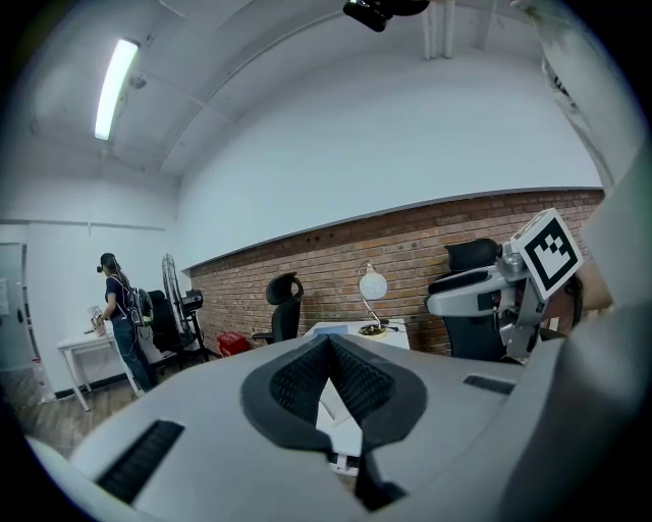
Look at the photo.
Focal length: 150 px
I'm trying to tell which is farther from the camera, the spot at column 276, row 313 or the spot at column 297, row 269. the spot at column 297, row 269
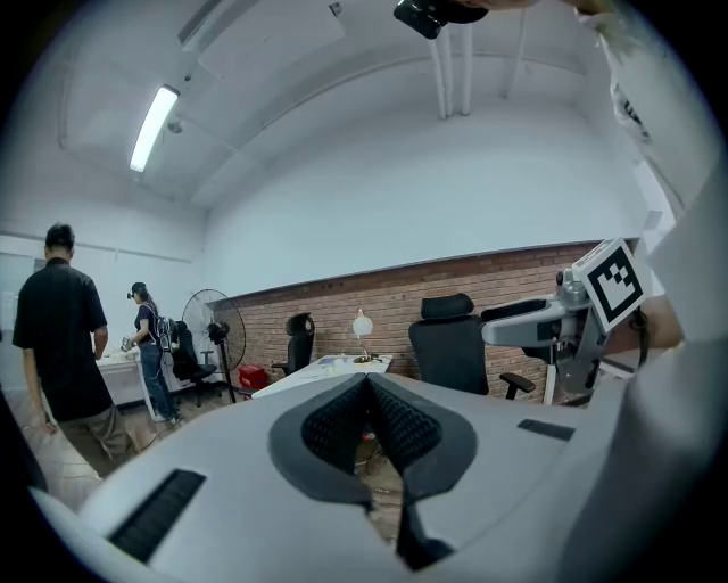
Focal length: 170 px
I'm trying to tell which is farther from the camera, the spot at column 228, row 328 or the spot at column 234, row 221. the spot at column 234, row 221
